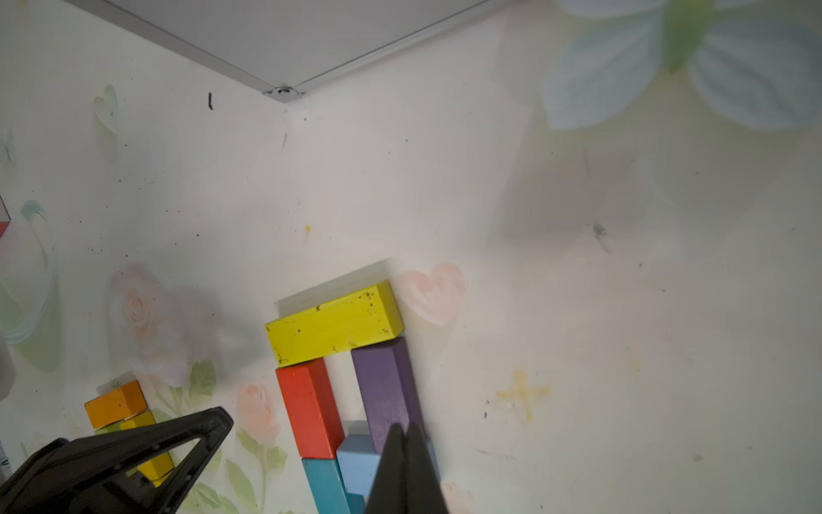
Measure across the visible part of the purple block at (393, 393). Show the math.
Real size ≈ 3.4 cm
Edges: (362, 401), (416, 388)
Size in the image = √((416 - 362)² + (401 - 388)²) = 56 px
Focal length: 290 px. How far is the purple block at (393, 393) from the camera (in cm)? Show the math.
Distance = focal length · real size / size in the image = 290 · 3.4 / 56 = 17.6 cm
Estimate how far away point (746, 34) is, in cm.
10.8
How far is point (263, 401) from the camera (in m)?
0.241
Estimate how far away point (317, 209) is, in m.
0.191
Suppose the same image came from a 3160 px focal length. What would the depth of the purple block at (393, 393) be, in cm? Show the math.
Distance = focal length · real size / size in the image = 3160 · 3.4 / 56 = 191.9 cm
